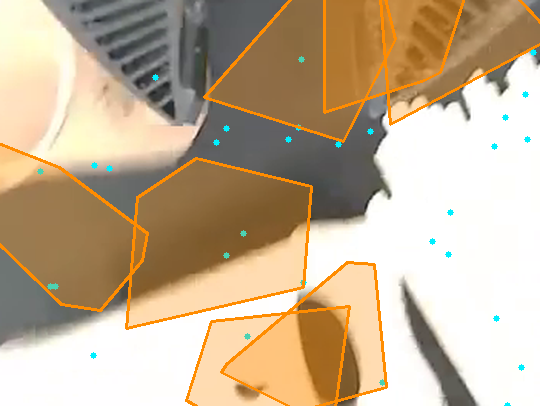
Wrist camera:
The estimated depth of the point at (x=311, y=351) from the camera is 28 cm.
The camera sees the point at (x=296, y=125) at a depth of 28 cm.
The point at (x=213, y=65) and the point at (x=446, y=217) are 13 cm apart.
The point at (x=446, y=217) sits 25 cm from the camera.
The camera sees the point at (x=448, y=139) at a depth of 25 cm.
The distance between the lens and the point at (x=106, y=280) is 35 cm.
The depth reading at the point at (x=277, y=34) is 29 cm.
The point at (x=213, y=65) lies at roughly 31 cm from the camera.
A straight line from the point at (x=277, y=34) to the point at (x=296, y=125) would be 4 cm long.
